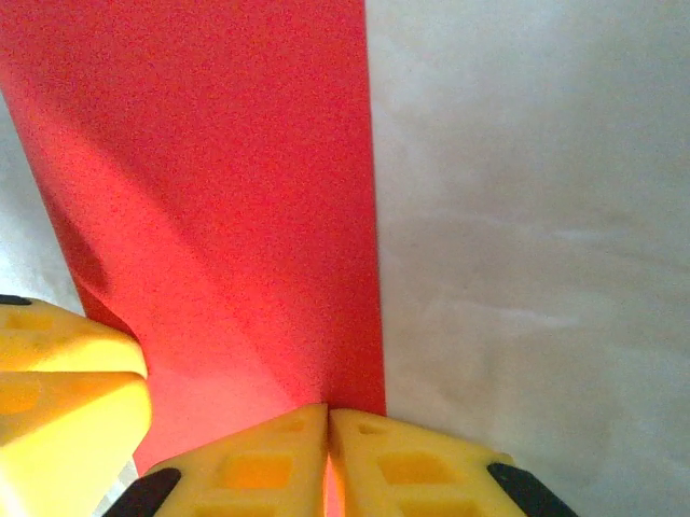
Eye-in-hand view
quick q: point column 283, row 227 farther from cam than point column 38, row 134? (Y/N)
N
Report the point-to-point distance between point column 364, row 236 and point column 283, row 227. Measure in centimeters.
Roughly 1.7 cm
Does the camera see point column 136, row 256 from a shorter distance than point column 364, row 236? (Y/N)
N
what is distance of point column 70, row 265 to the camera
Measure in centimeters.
Roughly 13.0 cm
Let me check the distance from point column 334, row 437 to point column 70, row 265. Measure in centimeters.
Roughly 10.2 cm
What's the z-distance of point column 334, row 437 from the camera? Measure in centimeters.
Roughly 8.1 cm
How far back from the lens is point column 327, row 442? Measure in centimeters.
Roughly 8.1 cm
